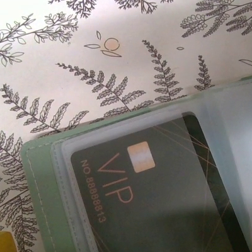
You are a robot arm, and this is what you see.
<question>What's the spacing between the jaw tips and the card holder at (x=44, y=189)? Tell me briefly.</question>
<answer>The card holder at (x=44, y=189) lies roughly 4.5 centimetres from the fingertips.</answer>
